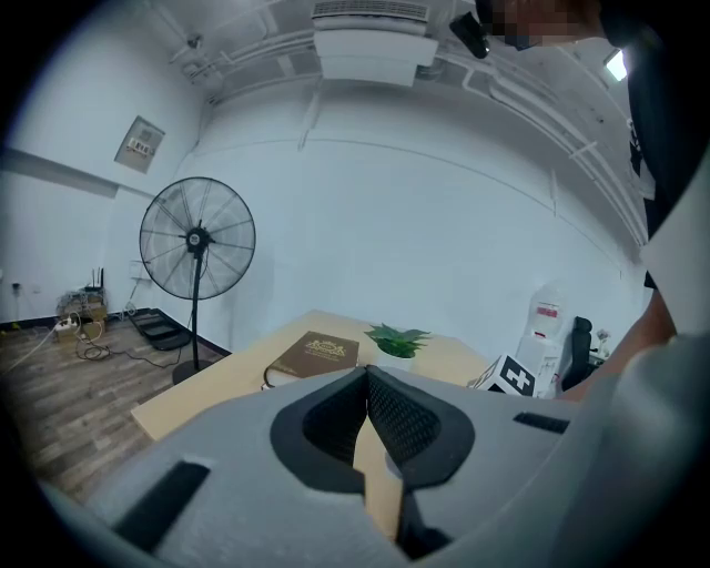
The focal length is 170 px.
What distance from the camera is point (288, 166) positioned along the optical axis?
1.18m

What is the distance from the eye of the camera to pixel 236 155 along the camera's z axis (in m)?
1.20

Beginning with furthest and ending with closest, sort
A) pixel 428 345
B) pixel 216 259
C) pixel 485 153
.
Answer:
pixel 485 153 > pixel 216 259 > pixel 428 345

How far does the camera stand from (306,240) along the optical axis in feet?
3.87

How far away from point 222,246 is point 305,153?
3.274 feet

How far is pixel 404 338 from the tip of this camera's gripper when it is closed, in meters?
0.34

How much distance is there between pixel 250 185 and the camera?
1.20 metres

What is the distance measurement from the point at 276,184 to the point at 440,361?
162.7cm

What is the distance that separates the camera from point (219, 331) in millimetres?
1258

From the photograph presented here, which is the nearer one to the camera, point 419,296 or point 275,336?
point 275,336

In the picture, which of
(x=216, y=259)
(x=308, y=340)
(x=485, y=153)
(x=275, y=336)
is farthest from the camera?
(x=485, y=153)

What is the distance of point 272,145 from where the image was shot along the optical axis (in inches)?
46.58

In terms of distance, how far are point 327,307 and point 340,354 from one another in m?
0.83

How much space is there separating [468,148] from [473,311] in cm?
141.9

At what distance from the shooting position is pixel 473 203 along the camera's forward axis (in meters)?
1.10

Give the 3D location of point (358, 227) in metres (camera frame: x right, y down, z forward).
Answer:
(0.004, -0.398, 1.153)

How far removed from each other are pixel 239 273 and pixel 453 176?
5.696 feet

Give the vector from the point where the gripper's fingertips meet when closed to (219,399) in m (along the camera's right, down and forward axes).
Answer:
(-0.258, 0.155, 0.103)

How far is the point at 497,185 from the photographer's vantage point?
1075 millimetres

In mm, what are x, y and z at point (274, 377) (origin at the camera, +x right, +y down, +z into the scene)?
(-146, 164, 252)

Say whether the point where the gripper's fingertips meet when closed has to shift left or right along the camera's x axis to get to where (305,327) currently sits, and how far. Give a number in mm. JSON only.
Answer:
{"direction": "left", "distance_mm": 236}

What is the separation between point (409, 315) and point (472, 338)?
55.2 cm

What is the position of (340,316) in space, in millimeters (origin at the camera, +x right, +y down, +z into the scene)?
(-115, 207, 1037)

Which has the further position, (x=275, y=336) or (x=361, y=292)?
(x=361, y=292)

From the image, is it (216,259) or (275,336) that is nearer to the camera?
(275,336)

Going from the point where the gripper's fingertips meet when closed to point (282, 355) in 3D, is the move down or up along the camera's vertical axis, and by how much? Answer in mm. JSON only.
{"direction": "down", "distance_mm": 91}

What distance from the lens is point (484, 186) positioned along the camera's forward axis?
108.4cm
